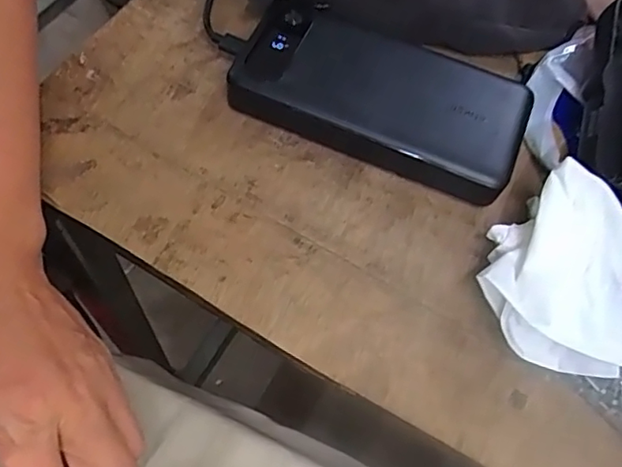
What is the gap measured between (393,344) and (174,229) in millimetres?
120

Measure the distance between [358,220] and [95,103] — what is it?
158mm

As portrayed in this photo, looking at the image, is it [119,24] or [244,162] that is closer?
[244,162]

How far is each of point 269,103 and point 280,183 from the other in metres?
0.042

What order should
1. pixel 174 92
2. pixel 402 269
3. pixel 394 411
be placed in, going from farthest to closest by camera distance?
1. pixel 174 92
2. pixel 402 269
3. pixel 394 411

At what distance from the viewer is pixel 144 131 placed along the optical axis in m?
0.305

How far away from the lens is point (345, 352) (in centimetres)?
26.8

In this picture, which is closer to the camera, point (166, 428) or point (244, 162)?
point (166, 428)

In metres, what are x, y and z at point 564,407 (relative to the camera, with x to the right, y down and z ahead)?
(0.116, 0.080, 0.269)

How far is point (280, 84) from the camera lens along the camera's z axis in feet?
0.982

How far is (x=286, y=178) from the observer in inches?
11.93

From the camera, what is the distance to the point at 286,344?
0.266m

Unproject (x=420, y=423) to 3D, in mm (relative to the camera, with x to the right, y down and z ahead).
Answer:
(48, 85, 258)

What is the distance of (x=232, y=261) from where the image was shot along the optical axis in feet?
0.918

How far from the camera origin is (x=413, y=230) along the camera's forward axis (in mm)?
298

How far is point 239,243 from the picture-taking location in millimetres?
284

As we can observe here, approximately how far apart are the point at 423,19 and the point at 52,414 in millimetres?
276

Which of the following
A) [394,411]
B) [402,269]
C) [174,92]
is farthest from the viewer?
[174,92]

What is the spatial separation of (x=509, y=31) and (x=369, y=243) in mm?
159

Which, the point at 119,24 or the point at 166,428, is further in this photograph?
the point at 119,24

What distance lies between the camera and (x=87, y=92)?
0.312 metres

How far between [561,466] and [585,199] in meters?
0.120

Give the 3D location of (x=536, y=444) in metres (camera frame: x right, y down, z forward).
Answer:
(0.100, 0.093, 0.260)
